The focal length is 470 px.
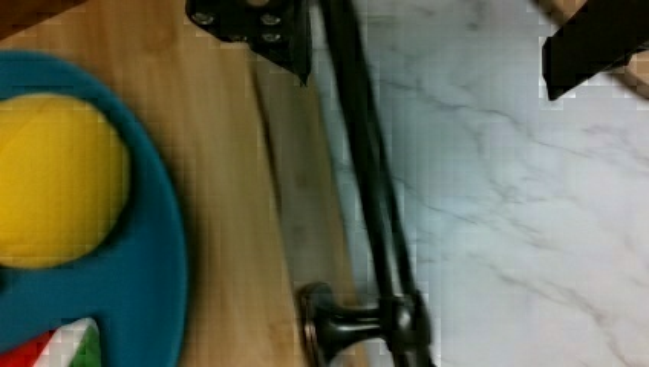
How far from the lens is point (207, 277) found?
0.792 feet

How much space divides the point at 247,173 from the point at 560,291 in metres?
0.224

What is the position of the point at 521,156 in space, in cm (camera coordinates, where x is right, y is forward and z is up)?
(13.1, 32.7, 1.5)

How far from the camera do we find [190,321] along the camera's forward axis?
0.242m

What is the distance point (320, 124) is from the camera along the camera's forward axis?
1.163 ft

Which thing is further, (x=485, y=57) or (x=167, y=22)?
(x=485, y=57)

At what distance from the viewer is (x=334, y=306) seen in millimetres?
268

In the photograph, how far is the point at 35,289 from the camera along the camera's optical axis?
264mm

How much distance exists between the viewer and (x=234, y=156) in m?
0.242

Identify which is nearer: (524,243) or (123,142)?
(123,142)

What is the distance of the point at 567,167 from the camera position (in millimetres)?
318

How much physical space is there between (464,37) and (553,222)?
0.144 m

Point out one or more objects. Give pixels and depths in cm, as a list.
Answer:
- yellow fruit [54,179]: 19.5 cm
- bar handle [366,176]: 26.2 cm
- teal plate [166,230]: 23.0 cm

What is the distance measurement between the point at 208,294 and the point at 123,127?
0.311 feet

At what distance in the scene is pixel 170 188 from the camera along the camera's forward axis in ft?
0.817

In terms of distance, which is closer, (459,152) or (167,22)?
(167,22)

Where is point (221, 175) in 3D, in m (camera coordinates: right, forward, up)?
(-0.057, 0.243, 0.002)

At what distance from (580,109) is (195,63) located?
249 mm
